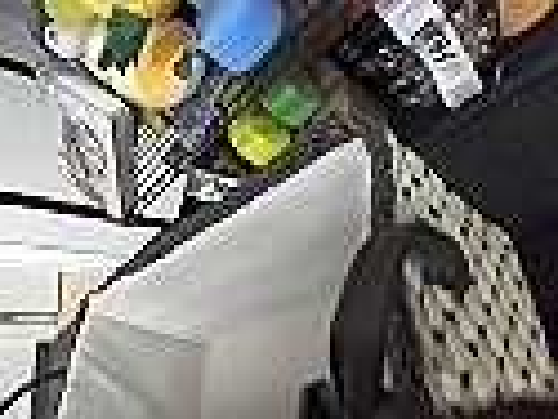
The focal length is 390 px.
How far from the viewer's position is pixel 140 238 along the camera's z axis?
1.724 m

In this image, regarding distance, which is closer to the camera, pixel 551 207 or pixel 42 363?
pixel 551 207

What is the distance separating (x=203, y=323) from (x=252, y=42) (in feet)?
1.178

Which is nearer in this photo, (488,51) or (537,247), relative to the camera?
(488,51)

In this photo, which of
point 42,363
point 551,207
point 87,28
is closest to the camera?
point 87,28

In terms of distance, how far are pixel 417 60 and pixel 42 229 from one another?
150.5 centimetres

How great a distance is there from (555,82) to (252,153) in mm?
630

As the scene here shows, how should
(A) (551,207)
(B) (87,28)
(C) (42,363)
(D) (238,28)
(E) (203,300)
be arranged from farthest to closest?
(C) (42,363)
(A) (551,207)
(B) (87,28)
(D) (238,28)
(E) (203,300)

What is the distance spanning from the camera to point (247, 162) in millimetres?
896

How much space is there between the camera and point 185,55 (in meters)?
0.549

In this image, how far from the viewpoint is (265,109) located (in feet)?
2.553

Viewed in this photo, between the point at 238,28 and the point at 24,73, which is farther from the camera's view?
the point at 24,73

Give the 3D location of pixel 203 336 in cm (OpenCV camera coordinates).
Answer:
(-8.5, 14.3, 43.5)

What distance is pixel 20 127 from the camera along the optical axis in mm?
1076

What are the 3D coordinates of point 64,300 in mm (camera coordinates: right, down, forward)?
(-1577, 674, 2852)

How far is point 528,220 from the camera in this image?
777mm

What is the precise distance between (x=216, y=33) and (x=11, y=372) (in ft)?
10.222

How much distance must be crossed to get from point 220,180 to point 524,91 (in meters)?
0.681

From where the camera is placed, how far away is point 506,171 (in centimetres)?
82.3

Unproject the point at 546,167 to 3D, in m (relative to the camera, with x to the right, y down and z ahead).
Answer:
(0.532, -0.084, 0.771)

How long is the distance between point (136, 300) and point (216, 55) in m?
0.338

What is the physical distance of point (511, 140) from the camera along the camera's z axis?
82.8cm

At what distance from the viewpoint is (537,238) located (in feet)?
2.491
